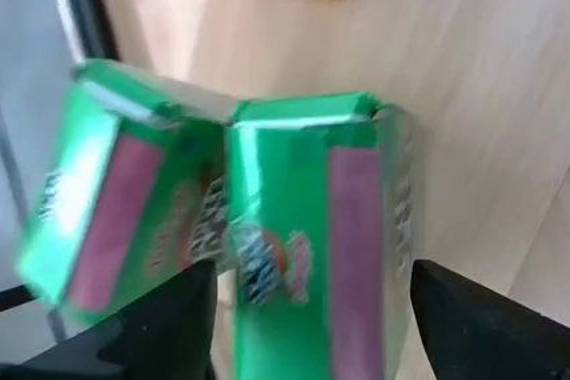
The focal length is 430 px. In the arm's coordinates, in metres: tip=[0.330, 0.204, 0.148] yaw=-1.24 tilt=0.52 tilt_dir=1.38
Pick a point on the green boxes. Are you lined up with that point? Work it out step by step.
Green boxes: pixel (312, 250)
Where the gripper would land: (320, 281)
Error right in the picture ≈ 0.001 m
Error up in the picture ≈ 0.010 m
Picture right, in the arm's axes = (cos(yaw), sin(yaw)) = (cos(-1.24), sin(-1.24)) = (0.325, -0.946)
Picture up, in the arm's axes = (-sin(yaw), cos(yaw)) = (0.946, 0.325)
Move = error right * picture right + error up * picture up = 0.001 * (0.325, -0.946) + 0.010 * (0.946, 0.325) = (0.010, 0.002) m
New position = tip + move = (0.330, 0.204) + (0.010, 0.002) = (0.340, 0.206) m
Length of the move = sqrt(0.010^2 + 0.002^2) = 0.010 m
Lined up (within 0.02 m)? 0.010 < 0.02, so yes
